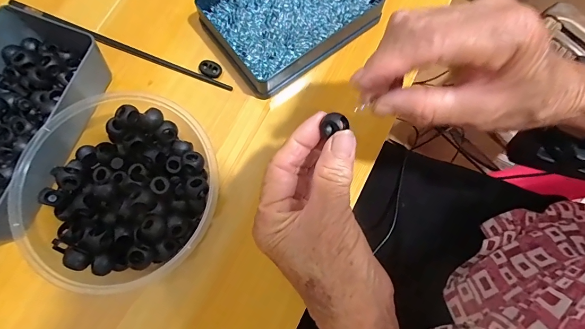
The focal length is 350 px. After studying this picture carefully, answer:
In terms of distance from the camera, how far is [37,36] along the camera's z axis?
313 mm

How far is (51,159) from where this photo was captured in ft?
0.988

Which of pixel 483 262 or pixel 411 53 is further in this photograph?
pixel 483 262

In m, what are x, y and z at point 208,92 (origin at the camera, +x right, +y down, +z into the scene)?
(-0.079, -0.068, 0.333)

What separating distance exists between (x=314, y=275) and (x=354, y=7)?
9.88 inches

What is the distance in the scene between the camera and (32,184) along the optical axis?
0.299 m

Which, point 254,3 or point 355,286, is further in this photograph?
point 254,3

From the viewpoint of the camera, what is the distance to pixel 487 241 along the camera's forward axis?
0.349 m

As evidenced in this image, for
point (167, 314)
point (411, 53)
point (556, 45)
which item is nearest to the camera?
point (411, 53)

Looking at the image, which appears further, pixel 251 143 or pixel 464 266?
pixel 464 266

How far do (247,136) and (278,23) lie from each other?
0.110m

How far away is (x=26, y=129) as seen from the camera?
0.279m

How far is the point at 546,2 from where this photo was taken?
104.8 centimetres

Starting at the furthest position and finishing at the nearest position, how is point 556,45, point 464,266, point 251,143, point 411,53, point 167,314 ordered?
point 556,45, point 464,266, point 251,143, point 167,314, point 411,53

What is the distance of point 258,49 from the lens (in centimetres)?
32.5

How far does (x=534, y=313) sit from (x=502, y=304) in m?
0.036

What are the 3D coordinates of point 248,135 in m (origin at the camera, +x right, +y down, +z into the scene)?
(-0.040, -0.027, 0.324)

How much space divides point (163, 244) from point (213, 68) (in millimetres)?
168

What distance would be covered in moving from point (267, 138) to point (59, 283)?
0.613 feet

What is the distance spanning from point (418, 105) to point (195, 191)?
16.6cm

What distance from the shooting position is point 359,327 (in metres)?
0.190

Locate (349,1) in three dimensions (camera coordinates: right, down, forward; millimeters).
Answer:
(53, -154, 331)

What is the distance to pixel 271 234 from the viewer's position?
0.212 metres
